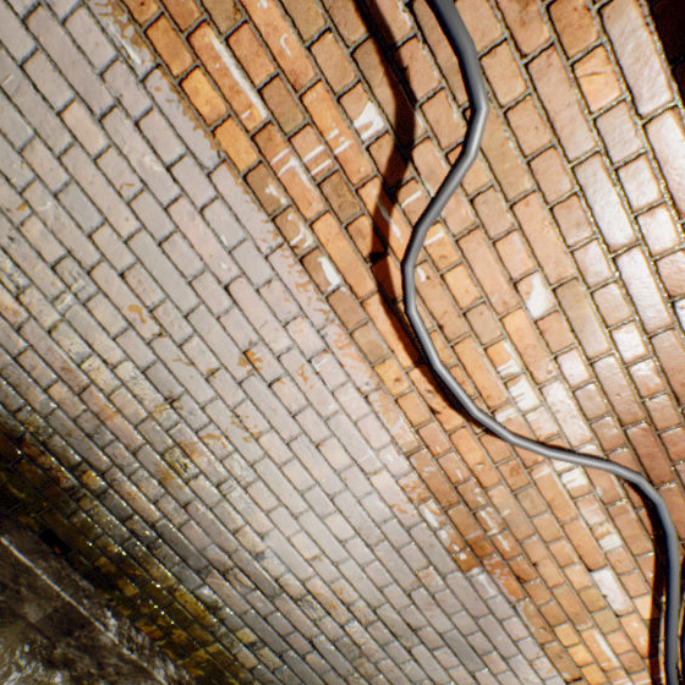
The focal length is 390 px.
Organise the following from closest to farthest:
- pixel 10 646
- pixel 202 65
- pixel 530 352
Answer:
1. pixel 202 65
2. pixel 530 352
3. pixel 10 646

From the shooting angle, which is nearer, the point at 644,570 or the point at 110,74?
the point at 110,74

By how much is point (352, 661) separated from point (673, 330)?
2002mm

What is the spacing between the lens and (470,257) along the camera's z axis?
4.36 ft

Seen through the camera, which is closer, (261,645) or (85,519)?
(85,519)

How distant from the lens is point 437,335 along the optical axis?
1.42 m

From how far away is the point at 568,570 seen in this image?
5.58 ft

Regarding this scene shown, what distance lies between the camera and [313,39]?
1.17 meters

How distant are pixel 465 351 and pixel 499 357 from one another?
0.12 m

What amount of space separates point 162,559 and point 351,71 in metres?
2.03

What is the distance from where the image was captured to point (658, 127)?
3.72 feet

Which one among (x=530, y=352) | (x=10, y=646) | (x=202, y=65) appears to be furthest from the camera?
(x=10, y=646)

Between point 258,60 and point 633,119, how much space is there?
1.07 meters

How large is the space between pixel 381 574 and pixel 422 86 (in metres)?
1.88

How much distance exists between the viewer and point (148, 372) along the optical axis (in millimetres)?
1469

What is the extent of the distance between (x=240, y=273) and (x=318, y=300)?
0.95 ft

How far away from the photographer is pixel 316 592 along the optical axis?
5.76 feet

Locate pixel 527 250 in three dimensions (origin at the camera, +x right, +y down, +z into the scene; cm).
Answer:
(60, -30, 131)

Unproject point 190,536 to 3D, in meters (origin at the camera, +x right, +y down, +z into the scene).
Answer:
(-0.68, 0.86, 1.67)

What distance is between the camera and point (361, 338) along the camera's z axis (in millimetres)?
1427

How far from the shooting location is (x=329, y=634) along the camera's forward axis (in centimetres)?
182

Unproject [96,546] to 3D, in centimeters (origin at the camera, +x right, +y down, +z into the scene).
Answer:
(-111, 92, 168)
